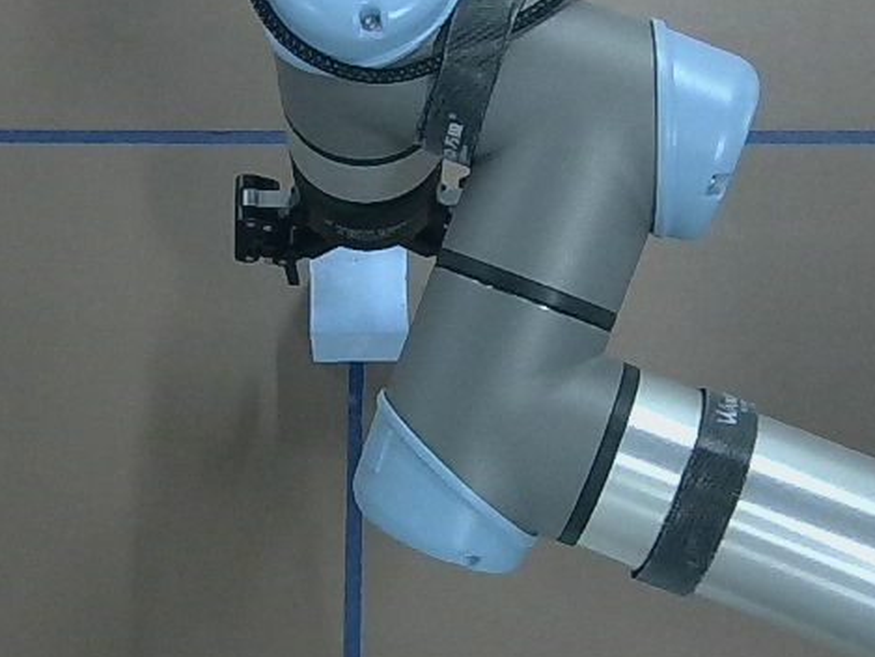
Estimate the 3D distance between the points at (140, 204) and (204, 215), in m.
0.044
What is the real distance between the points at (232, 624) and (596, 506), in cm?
36.4
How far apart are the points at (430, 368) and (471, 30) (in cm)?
12.7
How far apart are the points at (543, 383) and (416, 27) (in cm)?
14.0
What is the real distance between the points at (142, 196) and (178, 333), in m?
0.102
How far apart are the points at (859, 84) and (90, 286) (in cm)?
55.1
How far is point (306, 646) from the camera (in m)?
0.781
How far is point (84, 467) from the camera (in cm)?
81.8
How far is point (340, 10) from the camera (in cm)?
46.9
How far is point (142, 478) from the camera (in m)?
0.815
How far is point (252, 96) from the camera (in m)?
0.912
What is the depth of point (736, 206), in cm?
88.5
